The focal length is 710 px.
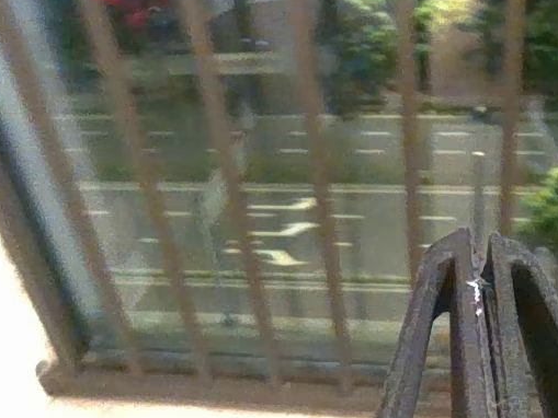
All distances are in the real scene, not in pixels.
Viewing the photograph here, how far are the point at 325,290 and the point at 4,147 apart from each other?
52.5 cm

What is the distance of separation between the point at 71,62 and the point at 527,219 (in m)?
0.637

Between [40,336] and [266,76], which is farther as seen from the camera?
[40,336]

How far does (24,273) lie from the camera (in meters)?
1.223

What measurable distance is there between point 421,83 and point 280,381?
1.948 ft

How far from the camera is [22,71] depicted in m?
1.054

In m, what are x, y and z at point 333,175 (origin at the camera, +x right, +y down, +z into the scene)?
(0.079, -0.045, 0.982)

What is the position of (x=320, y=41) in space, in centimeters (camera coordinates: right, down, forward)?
(5.6, -20.2, 88.8)

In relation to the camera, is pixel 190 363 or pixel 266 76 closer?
pixel 266 76

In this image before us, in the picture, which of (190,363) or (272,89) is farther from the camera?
(190,363)

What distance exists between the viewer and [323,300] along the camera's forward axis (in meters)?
1.105

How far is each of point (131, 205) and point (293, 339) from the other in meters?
0.328

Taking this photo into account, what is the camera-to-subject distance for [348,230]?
3.361ft

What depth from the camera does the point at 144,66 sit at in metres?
0.985

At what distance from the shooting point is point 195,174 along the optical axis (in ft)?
3.427

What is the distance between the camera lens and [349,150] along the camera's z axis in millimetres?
955

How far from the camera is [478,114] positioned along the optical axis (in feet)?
2.870

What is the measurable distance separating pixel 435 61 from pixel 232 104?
10.72 inches

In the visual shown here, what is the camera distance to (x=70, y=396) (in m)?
1.360

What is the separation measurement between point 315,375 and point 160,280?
0.299m

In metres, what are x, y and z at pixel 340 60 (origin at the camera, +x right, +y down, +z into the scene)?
(0.080, -0.180, 0.892)
